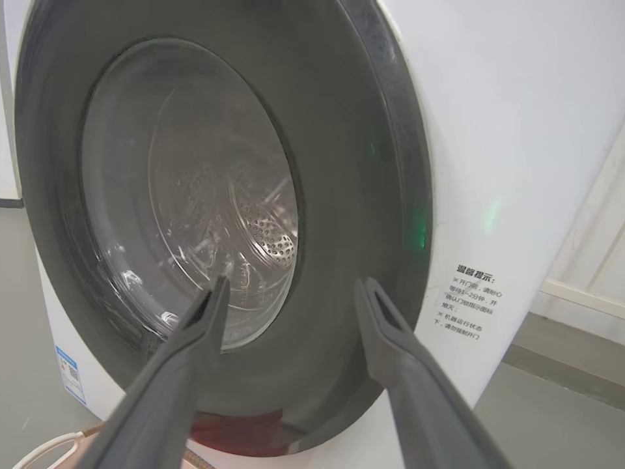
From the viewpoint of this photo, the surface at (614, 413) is 79.0 cm away.
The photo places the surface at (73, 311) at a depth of 37.7 cm.
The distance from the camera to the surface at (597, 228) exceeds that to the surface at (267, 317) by 61.6 cm.
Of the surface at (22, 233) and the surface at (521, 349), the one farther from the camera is the surface at (22, 233).
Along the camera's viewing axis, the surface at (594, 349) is 94.3 cm out.
